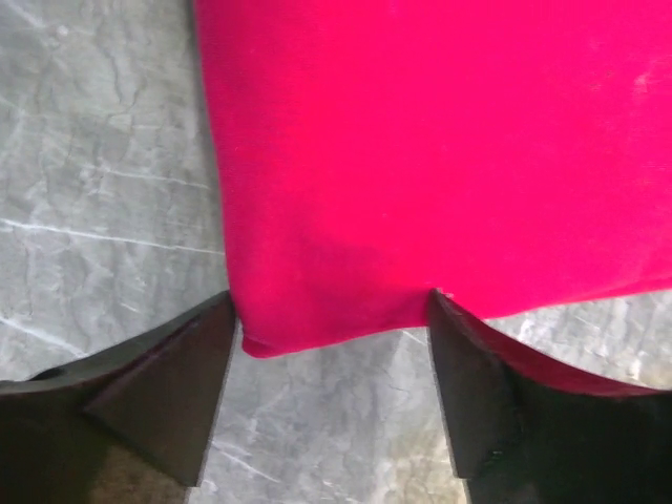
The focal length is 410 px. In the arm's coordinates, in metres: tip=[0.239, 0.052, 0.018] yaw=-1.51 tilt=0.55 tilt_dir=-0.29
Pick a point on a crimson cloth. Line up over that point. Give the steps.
Crimson cloth: pixel (473, 149)
Going straight down, the gripper lands at: (327, 294)
Gap right in the picture ≈ 0.053 m
Gap up in the picture ≈ 0.051 m
Picture right, in the arm's axes = (cos(yaw), sin(yaw)) = (cos(-1.51), sin(-1.51)) = (0.061, -0.998)
Picture up, in the arm's axes = (-sin(yaw), cos(yaw)) = (0.998, 0.061)
Move = gap right × picture right + gap up × picture up = 0.053 × (0.061, -0.998) + 0.051 × (0.998, 0.061) = (0.054, -0.050) m
Goal = tip + move = (0.239, 0.052) + (0.054, -0.050) = (0.293, 0.002) m
Distance to move = √(0.054² + (-0.050)²) = 0.074 m
Lined up already (within 0.02 m)? 0.074 ≥ 0.02, so no
